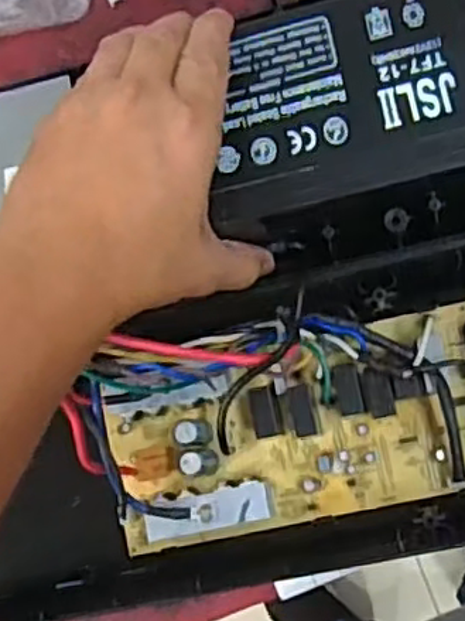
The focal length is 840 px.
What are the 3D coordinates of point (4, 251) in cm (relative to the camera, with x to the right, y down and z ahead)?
(-8.7, -2.3, 33.0)

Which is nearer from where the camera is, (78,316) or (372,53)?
(78,316)

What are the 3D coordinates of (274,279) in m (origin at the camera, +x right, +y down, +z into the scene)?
(0.022, -0.016, 0.431)

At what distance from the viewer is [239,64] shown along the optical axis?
1.280 feet

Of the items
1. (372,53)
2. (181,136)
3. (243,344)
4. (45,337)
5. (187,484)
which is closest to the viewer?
(45,337)

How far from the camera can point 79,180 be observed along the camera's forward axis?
1.100ft

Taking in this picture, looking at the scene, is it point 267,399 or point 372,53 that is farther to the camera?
point 267,399

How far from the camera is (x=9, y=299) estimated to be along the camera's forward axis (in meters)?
0.312

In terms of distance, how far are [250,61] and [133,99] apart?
74 mm

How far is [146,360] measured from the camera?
16.66 inches

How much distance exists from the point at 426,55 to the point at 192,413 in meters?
0.237

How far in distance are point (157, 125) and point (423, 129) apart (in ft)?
0.385

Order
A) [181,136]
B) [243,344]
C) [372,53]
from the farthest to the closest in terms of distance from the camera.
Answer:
[243,344] > [372,53] > [181,136]

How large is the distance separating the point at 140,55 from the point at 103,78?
0.062 feet

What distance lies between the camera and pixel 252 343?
437 mm

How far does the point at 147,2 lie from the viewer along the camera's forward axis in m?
0.550

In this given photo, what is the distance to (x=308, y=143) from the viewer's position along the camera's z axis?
0.378 meters

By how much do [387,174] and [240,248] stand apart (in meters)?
0.075

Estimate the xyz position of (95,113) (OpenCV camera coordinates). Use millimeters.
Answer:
(-54, -78, 342)

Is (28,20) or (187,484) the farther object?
(28,20)

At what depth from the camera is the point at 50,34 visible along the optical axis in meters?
0.558

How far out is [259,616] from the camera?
1344 mm

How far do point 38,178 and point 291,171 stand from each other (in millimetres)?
111
